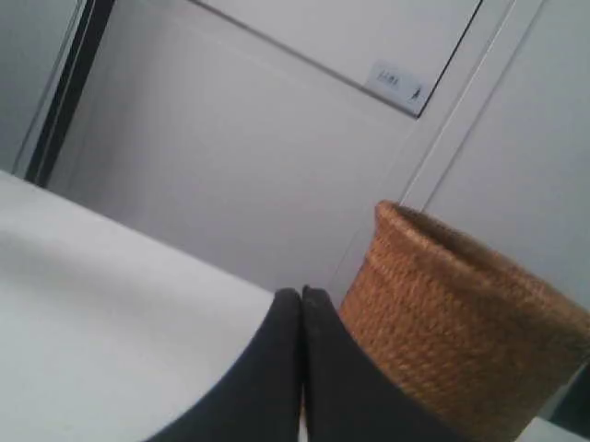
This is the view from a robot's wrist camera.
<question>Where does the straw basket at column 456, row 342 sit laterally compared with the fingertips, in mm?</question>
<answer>right by 127mm</answer>
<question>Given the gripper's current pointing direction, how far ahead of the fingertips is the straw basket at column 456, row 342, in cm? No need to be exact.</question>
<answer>about 20cm</answer>
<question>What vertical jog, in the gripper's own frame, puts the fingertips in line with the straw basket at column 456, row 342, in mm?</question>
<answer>down by 159mm</answer>
